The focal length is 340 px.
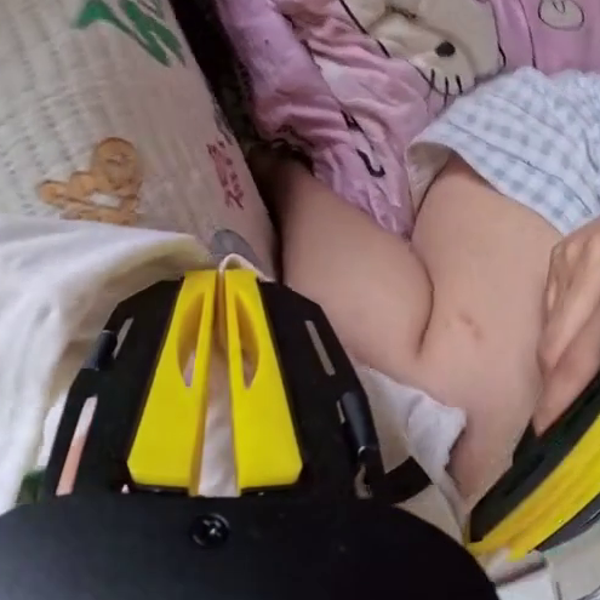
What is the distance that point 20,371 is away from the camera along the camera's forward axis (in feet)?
0.339

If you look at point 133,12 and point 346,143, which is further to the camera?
point 346,143

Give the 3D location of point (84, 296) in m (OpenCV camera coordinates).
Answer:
(-0.079, 0.000, 0.109)

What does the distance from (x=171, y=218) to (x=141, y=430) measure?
0.145 metres

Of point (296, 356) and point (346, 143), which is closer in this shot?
point (296, 356)

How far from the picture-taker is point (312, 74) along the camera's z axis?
0.305 m

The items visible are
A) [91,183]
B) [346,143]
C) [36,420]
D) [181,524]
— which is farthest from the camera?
[346,143]

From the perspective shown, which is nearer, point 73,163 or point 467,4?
point 73,163

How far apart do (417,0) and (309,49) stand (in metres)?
0.119

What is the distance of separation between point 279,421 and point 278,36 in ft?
1.198

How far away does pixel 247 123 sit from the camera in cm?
40.8

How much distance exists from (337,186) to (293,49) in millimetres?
182

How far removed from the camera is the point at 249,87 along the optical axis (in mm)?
364

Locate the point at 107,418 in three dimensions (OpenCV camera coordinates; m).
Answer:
(-0.041, 0.027, 0.065)

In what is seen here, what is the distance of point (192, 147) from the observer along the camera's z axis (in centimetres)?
20.2

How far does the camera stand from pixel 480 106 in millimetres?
326

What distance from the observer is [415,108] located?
311mm

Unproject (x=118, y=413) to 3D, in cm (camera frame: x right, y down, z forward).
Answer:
(-3.9, 2.7, 6.7)

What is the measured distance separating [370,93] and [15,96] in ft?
0.996

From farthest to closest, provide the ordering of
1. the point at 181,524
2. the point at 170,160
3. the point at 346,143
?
the point at 346,143 > the point at 170,160 > the point at 181,524

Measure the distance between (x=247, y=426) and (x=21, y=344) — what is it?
0.321 ft

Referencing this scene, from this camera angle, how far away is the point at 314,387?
83 mm

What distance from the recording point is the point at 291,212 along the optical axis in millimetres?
389
